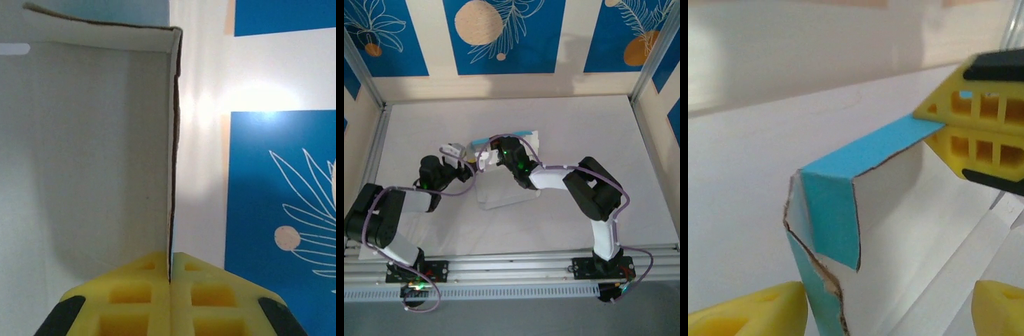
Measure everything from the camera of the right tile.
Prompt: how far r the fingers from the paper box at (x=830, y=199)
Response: About 35 mm.

